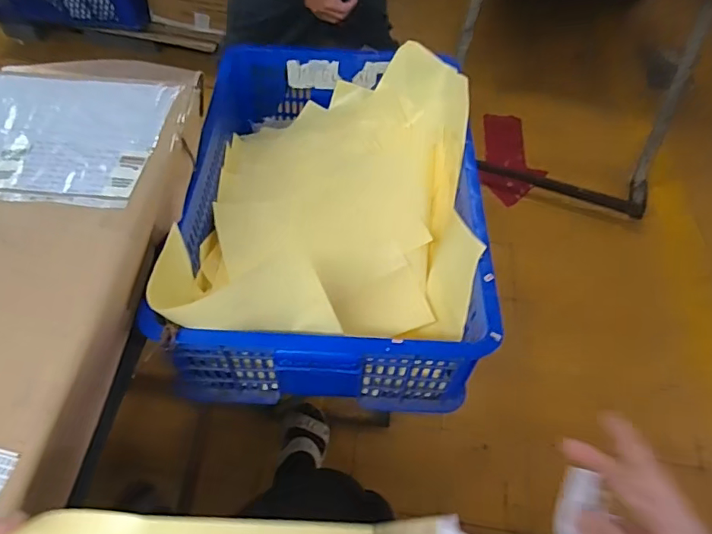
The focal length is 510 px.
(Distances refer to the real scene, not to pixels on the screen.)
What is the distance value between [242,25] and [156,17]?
0.897 metres

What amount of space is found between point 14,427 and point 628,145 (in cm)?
204.7

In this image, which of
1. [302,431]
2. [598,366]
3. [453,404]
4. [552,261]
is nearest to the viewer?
[453,404]

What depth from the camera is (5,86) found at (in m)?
0.665

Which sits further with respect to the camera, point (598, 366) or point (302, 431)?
point (598, 366)

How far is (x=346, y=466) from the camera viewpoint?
3.779ft

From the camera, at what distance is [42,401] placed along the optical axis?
0.439m

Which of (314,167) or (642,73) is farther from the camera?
(642,73)

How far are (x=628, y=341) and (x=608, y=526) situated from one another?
1.149 metres

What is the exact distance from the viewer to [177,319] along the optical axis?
1.807 ft

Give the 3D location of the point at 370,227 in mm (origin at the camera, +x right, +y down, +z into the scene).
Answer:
(22, -64, 819)

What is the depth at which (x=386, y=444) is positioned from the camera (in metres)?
1.166

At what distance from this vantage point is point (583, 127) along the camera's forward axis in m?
1.955

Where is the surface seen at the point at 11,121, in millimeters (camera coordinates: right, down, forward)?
(-442, -186, 627)

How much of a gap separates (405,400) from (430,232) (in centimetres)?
26.5

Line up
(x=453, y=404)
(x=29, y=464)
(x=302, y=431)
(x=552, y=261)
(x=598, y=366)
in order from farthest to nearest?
(x=552, y=261), (x=598, y=366), (x=302, y=431), (x=453, y=404), (x=29, y=464)

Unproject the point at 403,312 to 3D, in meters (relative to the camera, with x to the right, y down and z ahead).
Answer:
(0.069, 0.067, 0.741)

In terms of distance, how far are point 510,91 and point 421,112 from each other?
48.96 inches

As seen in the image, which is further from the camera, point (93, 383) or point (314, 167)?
point (314, 167)

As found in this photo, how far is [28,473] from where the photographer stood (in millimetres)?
406

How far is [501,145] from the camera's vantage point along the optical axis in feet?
5.689

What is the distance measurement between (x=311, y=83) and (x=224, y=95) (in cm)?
18.3

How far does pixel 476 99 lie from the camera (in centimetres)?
191.6
